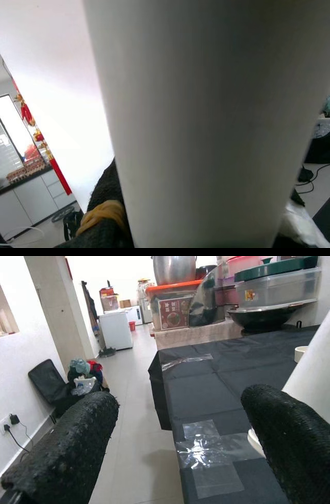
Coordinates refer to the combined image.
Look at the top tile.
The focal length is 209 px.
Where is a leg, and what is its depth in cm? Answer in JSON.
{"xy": [206, 125], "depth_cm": 4.9}
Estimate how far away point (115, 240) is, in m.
0.064
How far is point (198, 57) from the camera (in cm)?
4.4
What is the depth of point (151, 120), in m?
0.049
